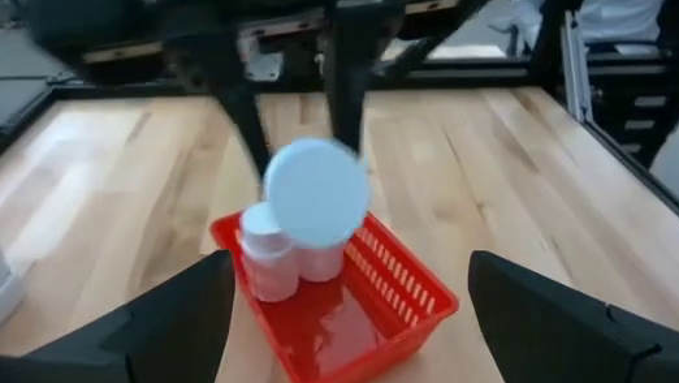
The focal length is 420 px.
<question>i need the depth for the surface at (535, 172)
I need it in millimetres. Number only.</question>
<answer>495</answer>
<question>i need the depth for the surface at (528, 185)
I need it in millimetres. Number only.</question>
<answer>473</answer>
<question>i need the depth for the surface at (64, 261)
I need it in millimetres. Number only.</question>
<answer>358</answer>
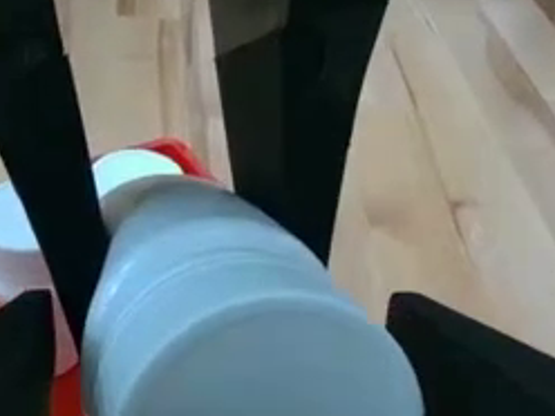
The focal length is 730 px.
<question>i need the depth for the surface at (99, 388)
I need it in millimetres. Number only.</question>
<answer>82</answer>
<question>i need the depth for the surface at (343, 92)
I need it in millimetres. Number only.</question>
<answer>119</answer>
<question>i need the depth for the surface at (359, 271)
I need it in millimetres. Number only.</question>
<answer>353</answer>
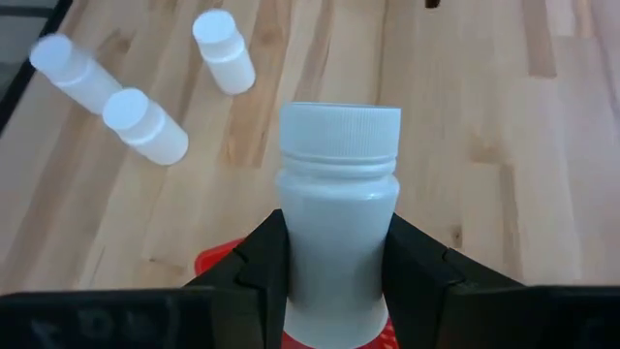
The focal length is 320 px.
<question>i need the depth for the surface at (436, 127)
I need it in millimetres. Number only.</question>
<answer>288</answer>
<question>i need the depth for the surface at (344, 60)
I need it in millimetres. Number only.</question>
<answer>322</answer>
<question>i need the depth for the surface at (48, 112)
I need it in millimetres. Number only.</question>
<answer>327</answer>
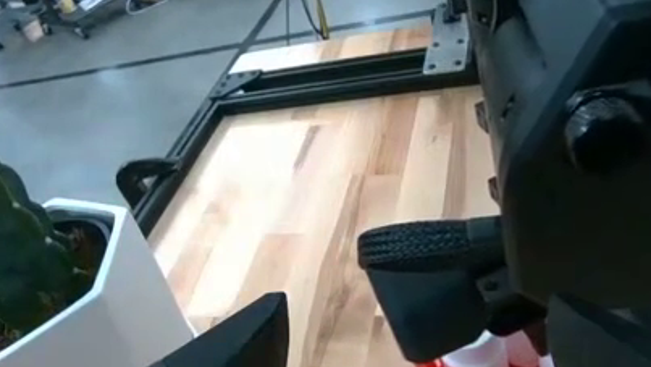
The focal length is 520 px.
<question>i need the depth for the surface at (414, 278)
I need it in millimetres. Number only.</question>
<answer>218</answer>
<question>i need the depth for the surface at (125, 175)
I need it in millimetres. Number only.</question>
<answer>644</answer>
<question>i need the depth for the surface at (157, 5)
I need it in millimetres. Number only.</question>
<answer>4621</answer>
